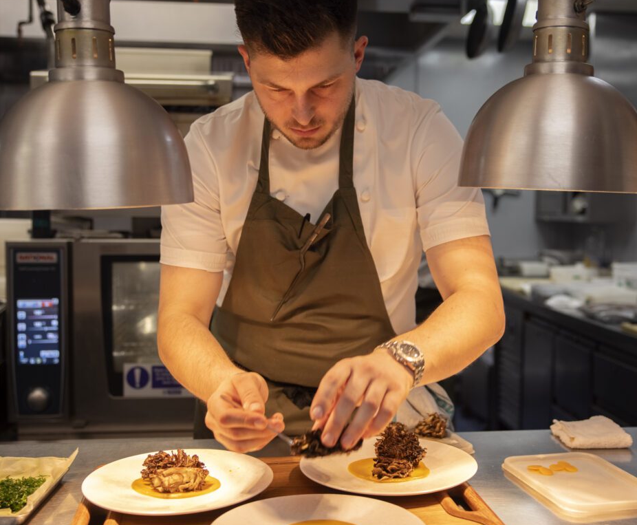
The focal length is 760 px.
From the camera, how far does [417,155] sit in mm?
1809

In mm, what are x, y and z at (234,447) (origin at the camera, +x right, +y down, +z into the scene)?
(-140, 309, 1273)

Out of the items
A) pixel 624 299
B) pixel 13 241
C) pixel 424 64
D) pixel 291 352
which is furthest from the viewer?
pixel 424 64

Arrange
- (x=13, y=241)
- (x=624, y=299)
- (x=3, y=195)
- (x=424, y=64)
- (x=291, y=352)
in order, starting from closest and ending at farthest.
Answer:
(x=3, y=195), (x=291, y=352), (x=13, y=241), (x=624, y=299), (x=424, y=64)

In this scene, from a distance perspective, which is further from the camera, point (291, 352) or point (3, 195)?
point (291, 352)

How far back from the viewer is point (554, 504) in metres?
1.25

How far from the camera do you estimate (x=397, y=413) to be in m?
1.64

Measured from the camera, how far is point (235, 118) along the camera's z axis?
6.11ft

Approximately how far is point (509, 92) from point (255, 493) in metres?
0.76

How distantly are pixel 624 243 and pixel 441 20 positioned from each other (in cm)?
330

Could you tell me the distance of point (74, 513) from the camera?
1.25 meters

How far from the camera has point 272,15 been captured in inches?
54.6

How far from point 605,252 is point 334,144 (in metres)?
4.34

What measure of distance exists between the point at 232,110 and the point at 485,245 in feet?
2.31

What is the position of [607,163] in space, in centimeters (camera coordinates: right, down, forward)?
(44, -15, 115)

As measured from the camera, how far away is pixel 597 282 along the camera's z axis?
4731 millimetres

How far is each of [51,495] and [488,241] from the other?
3.37 feet

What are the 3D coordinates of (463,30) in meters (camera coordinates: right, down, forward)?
(1.14, -1.81, 5.92)

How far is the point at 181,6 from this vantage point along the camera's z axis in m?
3.69

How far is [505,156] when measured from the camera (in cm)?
118

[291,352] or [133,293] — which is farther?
[133,293]

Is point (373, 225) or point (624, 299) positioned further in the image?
point (624, 299)

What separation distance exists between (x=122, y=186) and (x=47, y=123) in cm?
13
